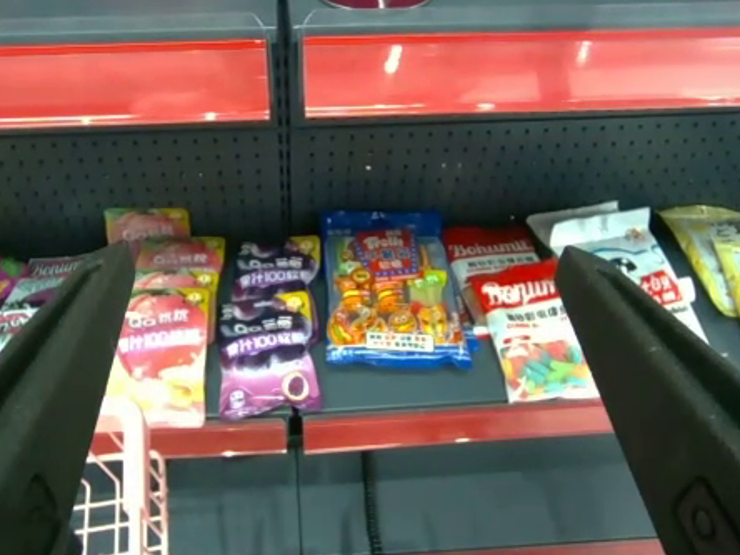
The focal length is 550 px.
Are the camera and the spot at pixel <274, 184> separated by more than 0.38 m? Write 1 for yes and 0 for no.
1
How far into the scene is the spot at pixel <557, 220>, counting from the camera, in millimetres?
759 mm
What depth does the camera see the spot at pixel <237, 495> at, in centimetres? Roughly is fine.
88 cm
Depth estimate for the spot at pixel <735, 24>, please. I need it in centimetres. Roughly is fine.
30 cm
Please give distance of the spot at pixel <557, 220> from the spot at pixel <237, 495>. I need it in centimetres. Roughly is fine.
65 cm
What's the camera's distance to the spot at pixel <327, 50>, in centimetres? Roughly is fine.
27 cm
